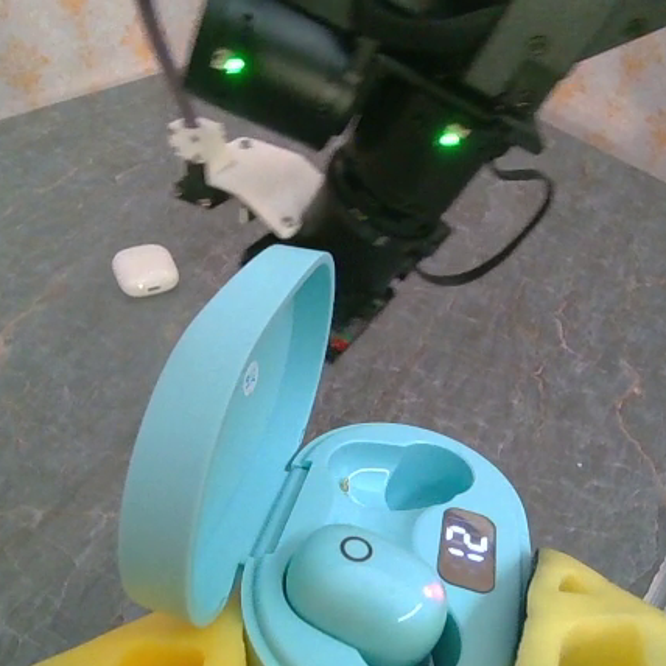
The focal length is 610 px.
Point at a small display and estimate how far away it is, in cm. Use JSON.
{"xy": [466, 559], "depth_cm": 8.7}
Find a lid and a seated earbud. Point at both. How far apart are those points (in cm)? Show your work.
Lid: pixel (231, 403), depth ≈ 6.1 cm
Seated earbud: pixel (363, 590), depth ≈ 7.2 cm
Offset in the image plane ≈ 2.6 cm
Depth offset = 7.2 - 6.1 = 1.1 cm
Straight-line distance = √(offset in the image plane² + depth offset²) = √(2.6² + 1.1²) = 2.8 cm
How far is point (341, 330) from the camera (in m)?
0.295
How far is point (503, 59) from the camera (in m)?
0.200
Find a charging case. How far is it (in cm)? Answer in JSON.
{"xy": [224, 497], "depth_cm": 8.2}
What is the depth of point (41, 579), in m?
0.325
